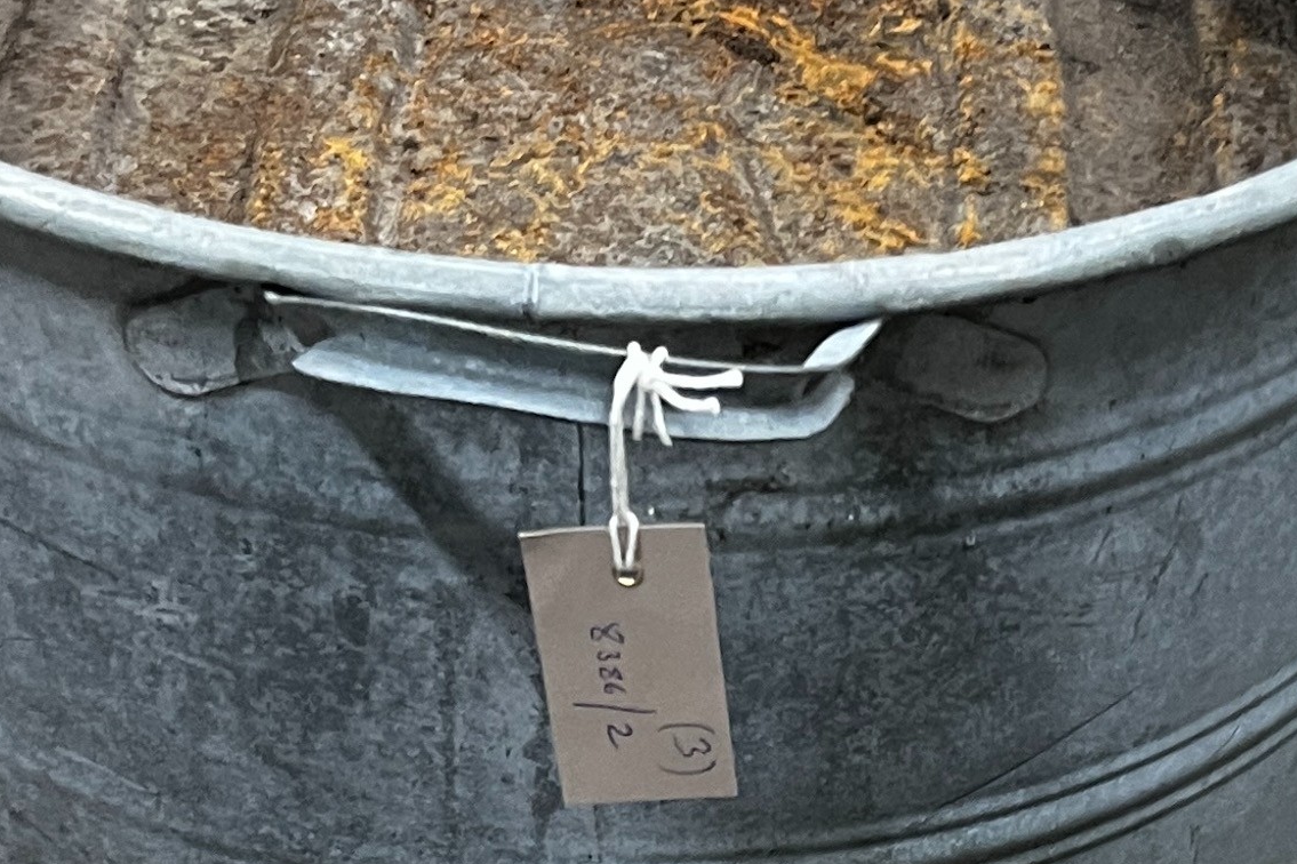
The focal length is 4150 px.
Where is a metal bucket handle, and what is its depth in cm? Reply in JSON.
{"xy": [562, 372], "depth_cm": 104.8}
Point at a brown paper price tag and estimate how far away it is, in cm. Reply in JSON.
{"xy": [630, 668], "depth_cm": 112.2}
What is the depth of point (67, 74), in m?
1.523
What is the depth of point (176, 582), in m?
1.126
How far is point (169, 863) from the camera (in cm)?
121.1
